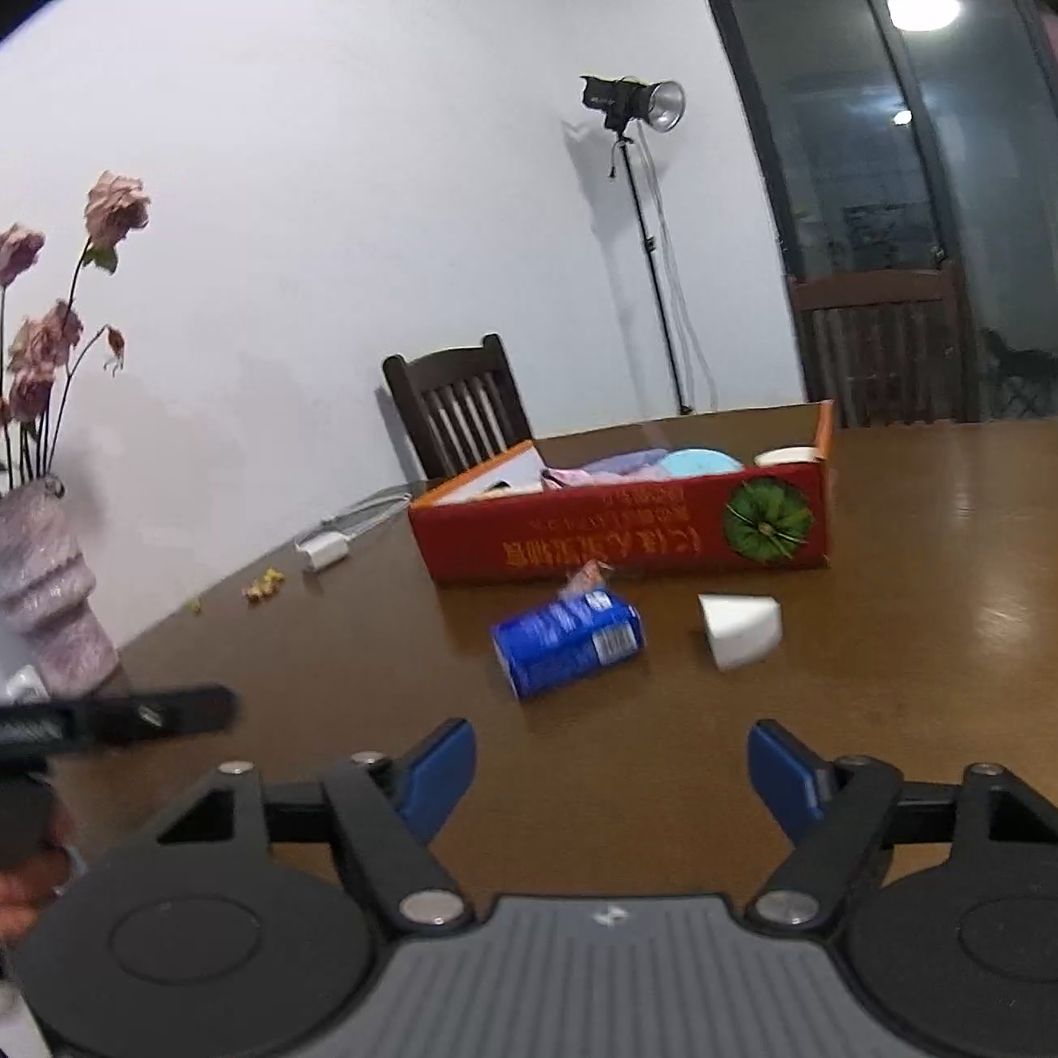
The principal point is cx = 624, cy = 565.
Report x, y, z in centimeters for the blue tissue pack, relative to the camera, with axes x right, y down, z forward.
(-2.3, 2.8, 30.8)

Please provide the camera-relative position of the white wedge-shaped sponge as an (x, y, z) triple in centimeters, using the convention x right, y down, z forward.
(6.3, 1.9, 29.5)

